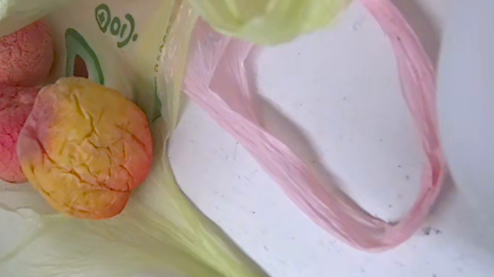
The wrinkled orange-red peach at <85, 139> has a width of 6.7 centimeters.
